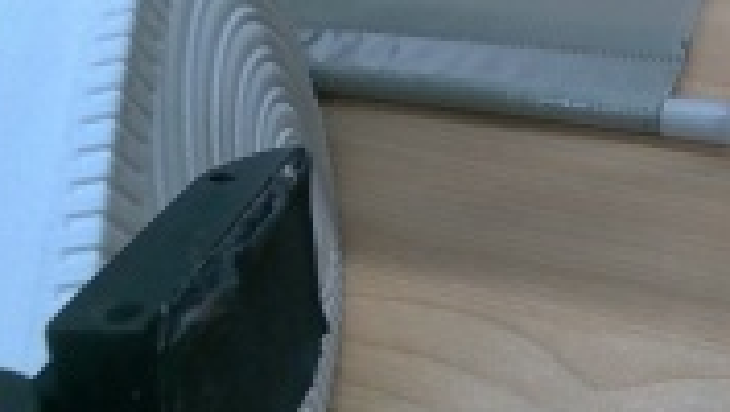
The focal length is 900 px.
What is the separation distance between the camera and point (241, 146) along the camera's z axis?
18.8 cm

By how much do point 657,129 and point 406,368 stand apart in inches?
3.68

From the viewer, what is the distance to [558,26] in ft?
0.913

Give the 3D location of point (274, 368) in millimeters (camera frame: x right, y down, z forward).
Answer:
(-8, 15, 88)

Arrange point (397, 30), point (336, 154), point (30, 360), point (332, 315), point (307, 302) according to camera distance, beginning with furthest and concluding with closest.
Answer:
point (397, 30) > point (336, 154) > point (332, 315) > point (30, 360) > point (307, 302)

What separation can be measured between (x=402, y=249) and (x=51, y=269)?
0.389 feet

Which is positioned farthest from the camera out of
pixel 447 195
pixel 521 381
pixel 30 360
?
pixel 447 195

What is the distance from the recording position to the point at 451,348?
0.718 ft

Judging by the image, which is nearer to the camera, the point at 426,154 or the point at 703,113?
the point at 703,113

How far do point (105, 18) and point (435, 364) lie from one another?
10.9 cm

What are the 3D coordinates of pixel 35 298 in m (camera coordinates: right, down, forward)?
(-0.044, 0.012, 0.136)

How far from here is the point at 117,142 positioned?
0.478 ft

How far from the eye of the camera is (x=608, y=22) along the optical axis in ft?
0.896

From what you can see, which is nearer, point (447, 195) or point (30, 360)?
point (30, 360)

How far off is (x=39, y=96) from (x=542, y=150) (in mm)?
138

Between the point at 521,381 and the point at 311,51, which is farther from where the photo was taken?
the point at 311,51

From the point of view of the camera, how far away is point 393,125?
273mm

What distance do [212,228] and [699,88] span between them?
0.646 feet

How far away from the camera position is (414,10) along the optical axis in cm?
30.3

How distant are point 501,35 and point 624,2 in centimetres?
4.2

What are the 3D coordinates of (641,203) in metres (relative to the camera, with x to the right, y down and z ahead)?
(0.072, 0.000, 0.227)

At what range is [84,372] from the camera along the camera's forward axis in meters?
0.073

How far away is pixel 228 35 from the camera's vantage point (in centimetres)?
19.3
